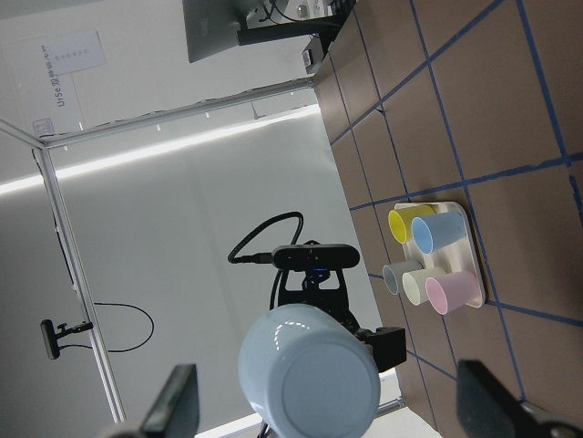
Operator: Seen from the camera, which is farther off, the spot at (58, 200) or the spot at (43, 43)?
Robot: the spot at (43, 43)
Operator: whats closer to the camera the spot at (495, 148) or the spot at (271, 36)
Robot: the spot at (495, 148)
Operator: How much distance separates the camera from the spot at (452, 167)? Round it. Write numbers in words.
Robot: eighty-two centimetres
